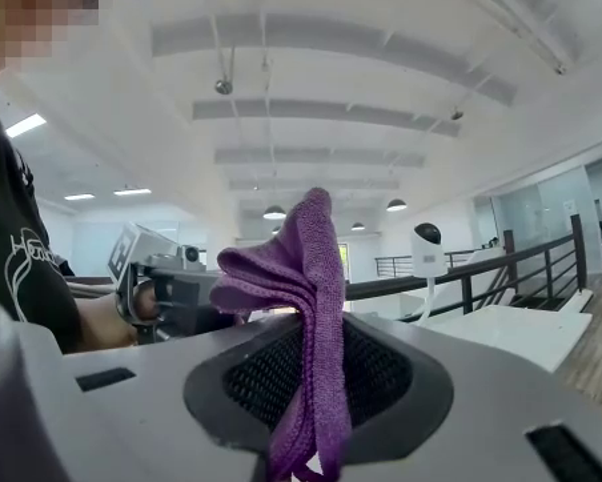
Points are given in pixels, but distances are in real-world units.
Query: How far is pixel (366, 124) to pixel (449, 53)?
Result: 212.2 cm
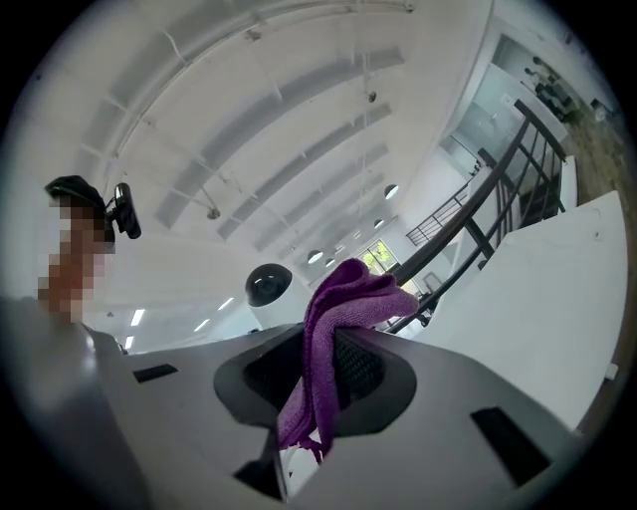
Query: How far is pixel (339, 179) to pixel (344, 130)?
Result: 163.9 cm
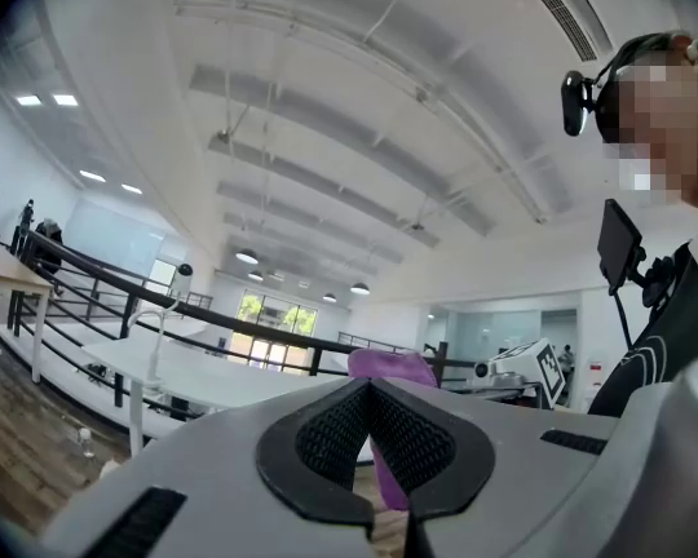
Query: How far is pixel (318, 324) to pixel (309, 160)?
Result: 625.3 cm
